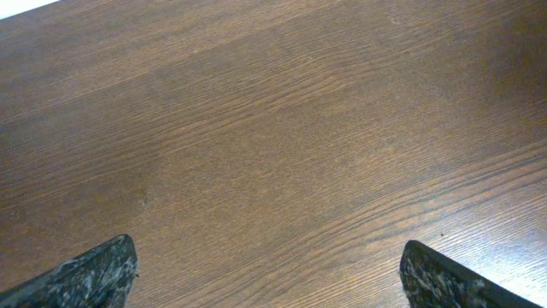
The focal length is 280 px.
The extra depth of the spot at pixel <256, 168> over the spot at pixel <59, 276> is 8.8 in.
The extra depth of the spot at pixel <285, 17> over the spot at pixel <279, 211> is 2.5 in.
Along the camera's viewing axis, the spot at pixel <399, 125> is 11.6 in out.
The distance from the camera to the spot at pixel <443, 105> comes out to 11.7 in.
The spot at pixel <105, 139> sits 11.9 in from the camera.
The straight-line distance between the spot at pixel <59, 276> and the spot at pixel <105, 139> is 10.9 in.
